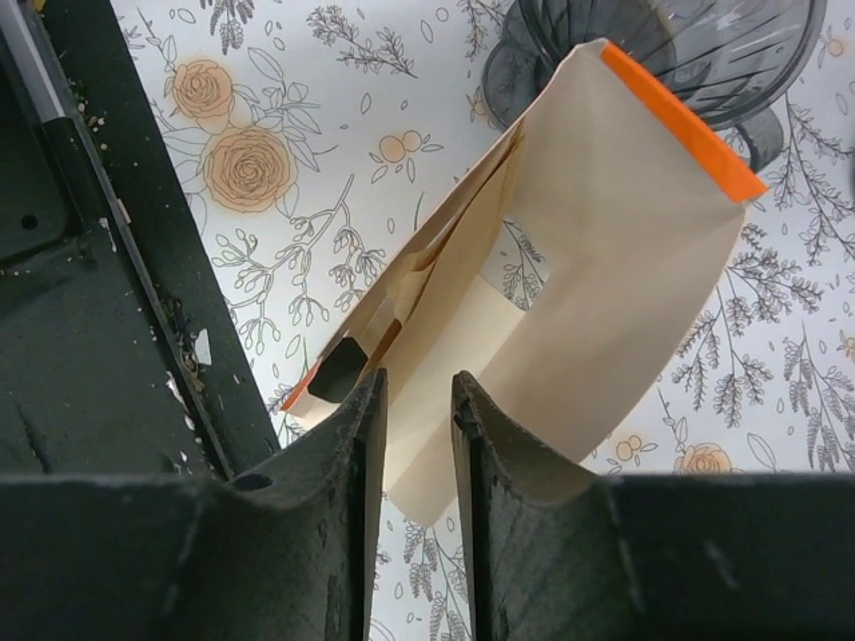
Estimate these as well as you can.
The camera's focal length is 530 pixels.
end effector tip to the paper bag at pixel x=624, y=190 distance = 7.4 cm.
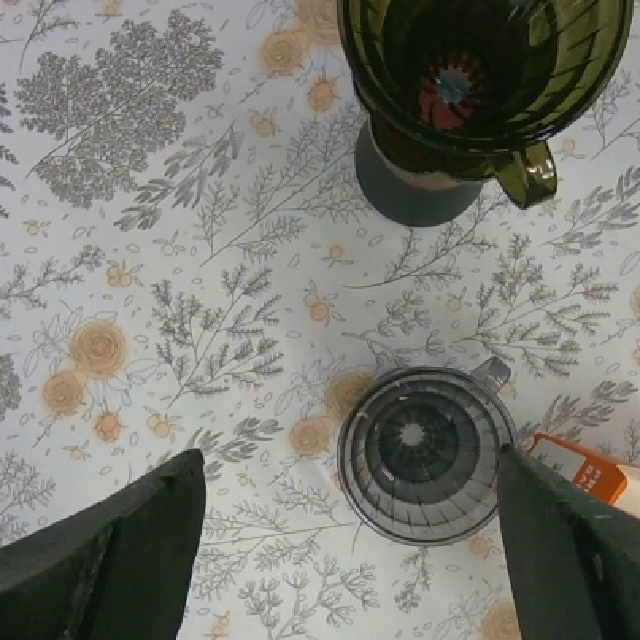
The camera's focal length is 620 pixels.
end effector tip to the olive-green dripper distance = 21.3 cm.
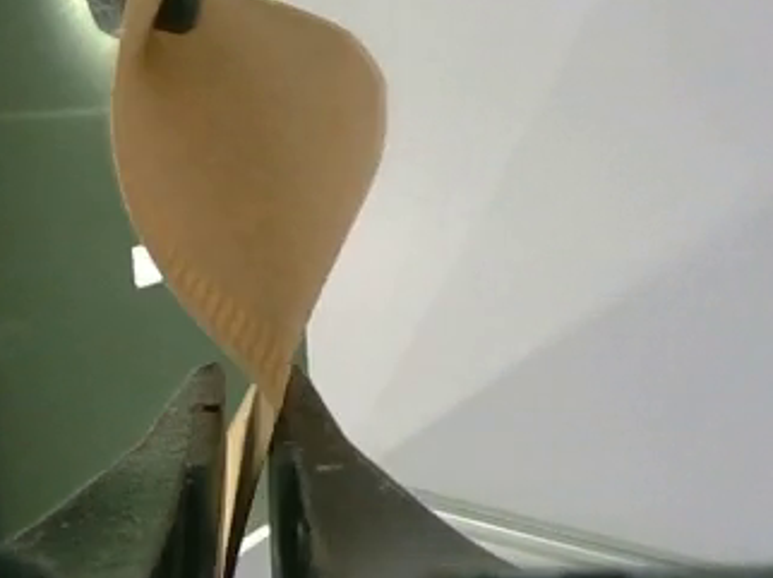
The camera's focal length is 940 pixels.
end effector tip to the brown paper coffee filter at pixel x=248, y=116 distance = 4.2 cm.
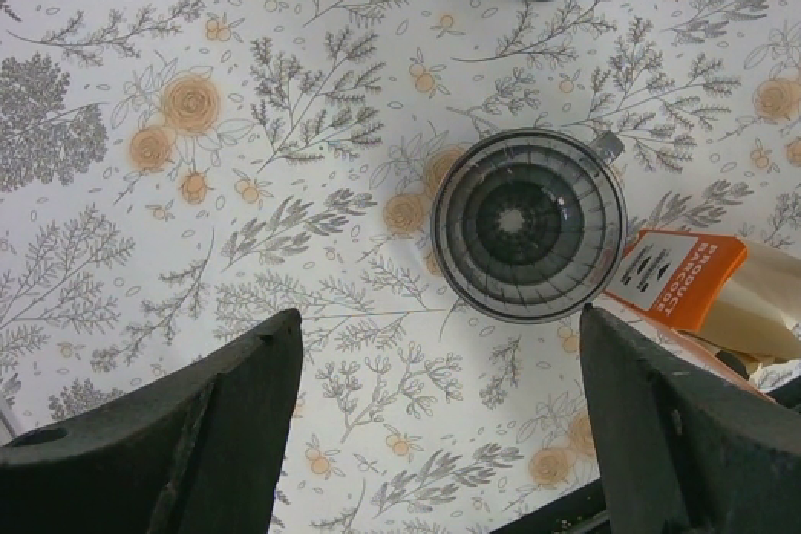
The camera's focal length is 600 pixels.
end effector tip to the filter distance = 24.6 cm.
